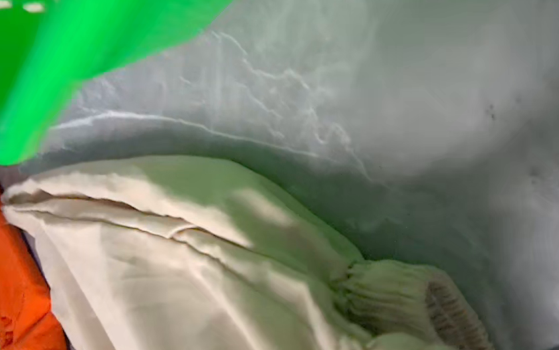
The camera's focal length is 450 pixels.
- Report the depth value at pixel (204, 141). No need to be exact.
- 25 centimetres
- How far away from the viewer does pixel (452, 122) sit? No need to be exact.
- 14 centimetres
- When you look at this picture and think about how far things are from the camera, which would you say is nearer, pixel (382, 100) or pixel (507, 136)?
- pixel (507, 136)
